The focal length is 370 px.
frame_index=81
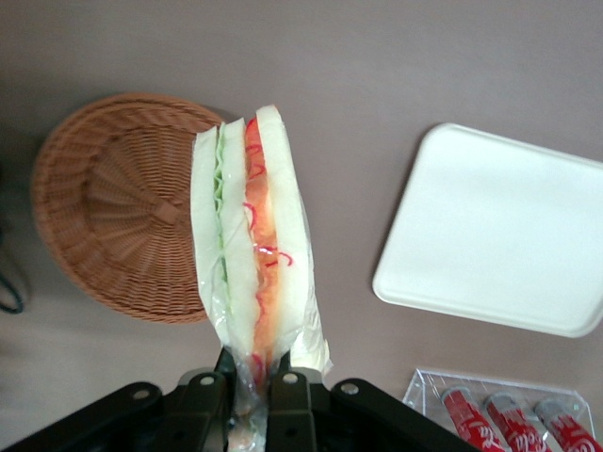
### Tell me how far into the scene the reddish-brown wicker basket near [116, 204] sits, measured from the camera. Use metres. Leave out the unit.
0.472

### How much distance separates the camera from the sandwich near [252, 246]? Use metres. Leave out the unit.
0.146

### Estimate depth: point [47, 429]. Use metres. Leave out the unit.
0.092

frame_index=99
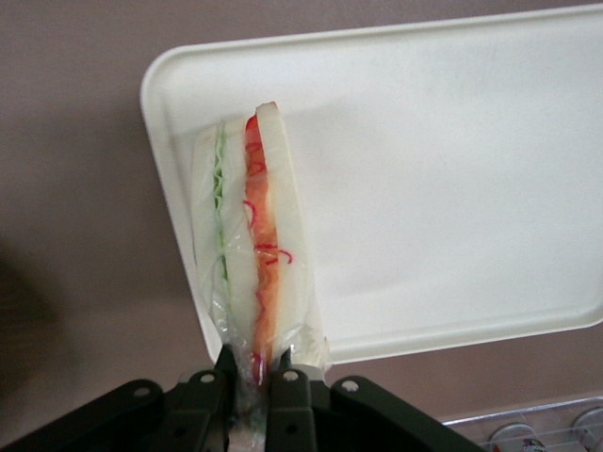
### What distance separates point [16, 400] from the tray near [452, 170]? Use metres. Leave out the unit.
0.428

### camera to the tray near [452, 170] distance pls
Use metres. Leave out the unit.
0.277

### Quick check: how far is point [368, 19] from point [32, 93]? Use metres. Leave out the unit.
0.218

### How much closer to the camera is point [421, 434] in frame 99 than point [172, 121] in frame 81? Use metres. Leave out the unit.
0.331

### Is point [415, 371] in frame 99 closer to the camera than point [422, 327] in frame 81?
Yes

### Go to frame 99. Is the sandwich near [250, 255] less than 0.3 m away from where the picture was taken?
Yes

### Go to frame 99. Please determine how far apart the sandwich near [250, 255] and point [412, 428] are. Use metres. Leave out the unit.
0.078

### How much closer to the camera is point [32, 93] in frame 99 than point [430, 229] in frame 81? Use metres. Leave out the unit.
0.284

